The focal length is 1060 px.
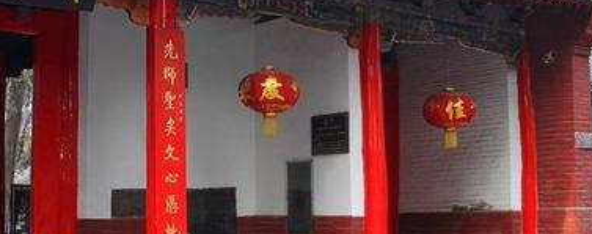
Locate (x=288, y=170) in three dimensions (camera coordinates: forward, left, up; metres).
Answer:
(11.09, 0.08, -0.56)

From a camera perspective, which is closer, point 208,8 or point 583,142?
point 208,8

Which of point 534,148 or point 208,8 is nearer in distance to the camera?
point 208,8

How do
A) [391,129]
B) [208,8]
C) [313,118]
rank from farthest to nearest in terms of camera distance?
[391,129], [313,118], [208,8]

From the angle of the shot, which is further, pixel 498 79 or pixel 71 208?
pixel 498 79

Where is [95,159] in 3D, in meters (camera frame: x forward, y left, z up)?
(10.16, 1.95, -0.41)

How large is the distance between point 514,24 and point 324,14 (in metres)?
2.76

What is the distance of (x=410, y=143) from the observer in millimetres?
12805

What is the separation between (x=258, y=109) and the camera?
9.53m

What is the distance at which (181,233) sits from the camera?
857 cm

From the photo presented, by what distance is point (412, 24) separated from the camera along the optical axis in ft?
34.9

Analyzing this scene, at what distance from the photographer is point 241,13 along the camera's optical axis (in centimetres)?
933

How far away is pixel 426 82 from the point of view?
12603 mm

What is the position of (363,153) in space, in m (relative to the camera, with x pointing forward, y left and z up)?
(10.13, -0.64, -0.34)

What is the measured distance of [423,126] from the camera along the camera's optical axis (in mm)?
12663

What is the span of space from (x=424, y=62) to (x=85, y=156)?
448 centimetres

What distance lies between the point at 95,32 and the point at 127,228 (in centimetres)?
196

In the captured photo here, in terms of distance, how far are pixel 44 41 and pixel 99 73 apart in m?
0.62

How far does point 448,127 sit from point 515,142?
1093 millimetres

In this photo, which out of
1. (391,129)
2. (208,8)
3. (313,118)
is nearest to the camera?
(208,8)

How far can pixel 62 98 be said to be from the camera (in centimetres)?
1014

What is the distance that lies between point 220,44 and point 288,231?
6.98ft

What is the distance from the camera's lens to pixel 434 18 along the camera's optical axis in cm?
1084
